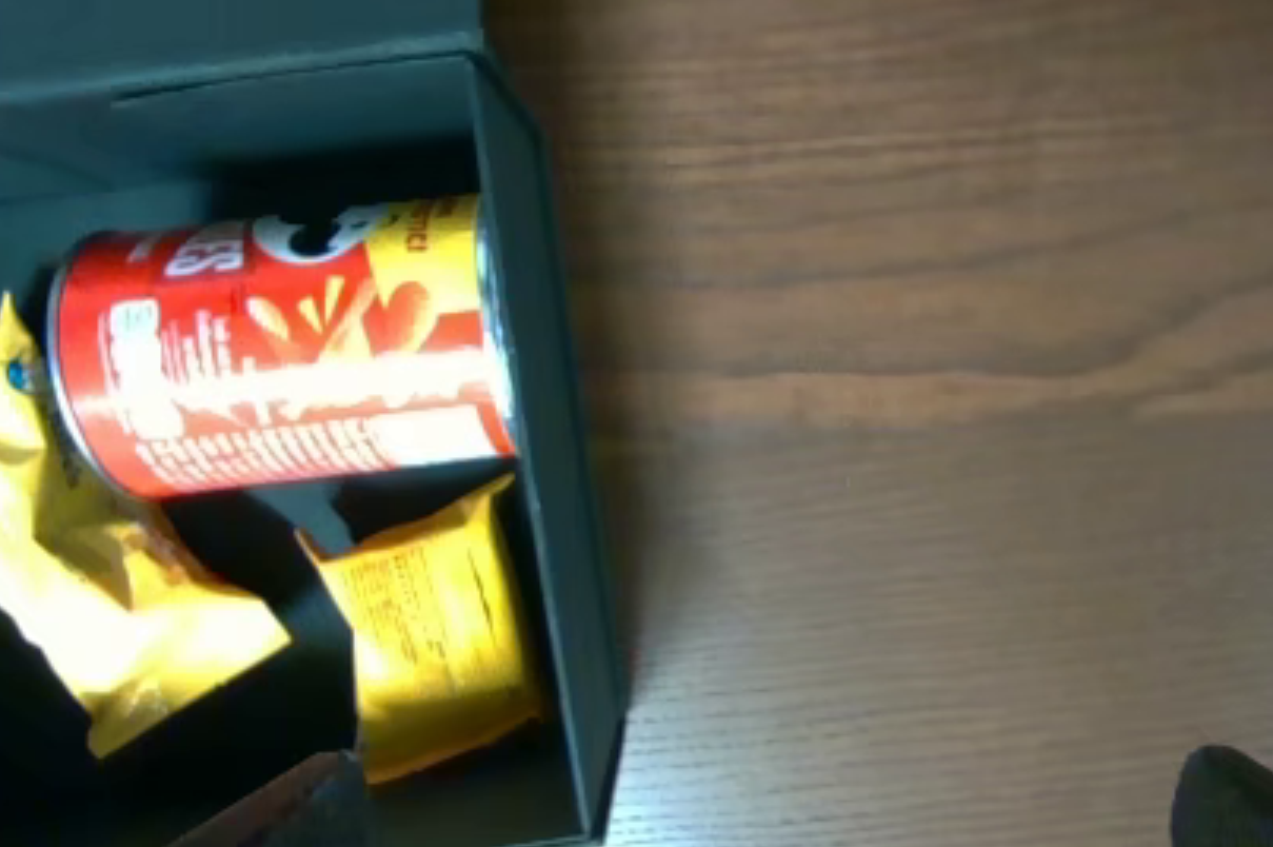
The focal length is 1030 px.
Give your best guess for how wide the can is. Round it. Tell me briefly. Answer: About 0.06 meters.
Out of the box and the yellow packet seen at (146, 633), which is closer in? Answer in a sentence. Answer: That's the box.
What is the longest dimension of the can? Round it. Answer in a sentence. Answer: I'd say 0.09 meters.
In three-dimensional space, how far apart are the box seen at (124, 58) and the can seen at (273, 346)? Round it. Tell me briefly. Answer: Roughly 0.07 meters.
